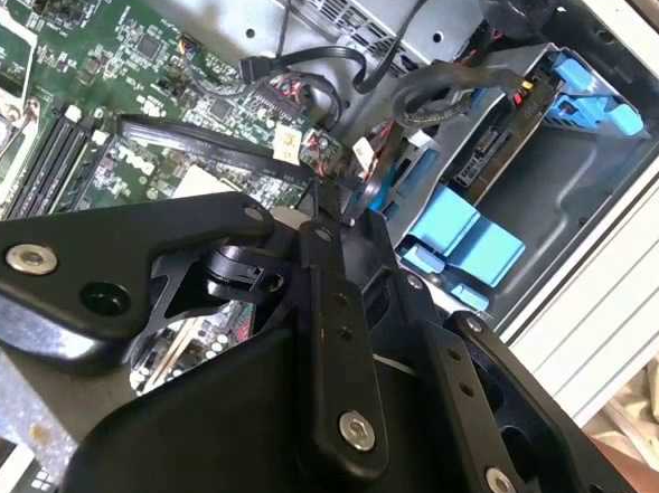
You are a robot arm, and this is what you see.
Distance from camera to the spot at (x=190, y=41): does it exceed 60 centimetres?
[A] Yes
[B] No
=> B
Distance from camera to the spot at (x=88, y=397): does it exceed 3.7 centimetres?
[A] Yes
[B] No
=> A
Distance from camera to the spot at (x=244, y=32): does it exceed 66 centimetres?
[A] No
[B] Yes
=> A
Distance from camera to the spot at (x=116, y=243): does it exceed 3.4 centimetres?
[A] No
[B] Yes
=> B
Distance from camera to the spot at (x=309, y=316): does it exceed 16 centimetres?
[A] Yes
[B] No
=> B
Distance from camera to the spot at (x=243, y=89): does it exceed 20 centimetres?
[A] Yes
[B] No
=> A
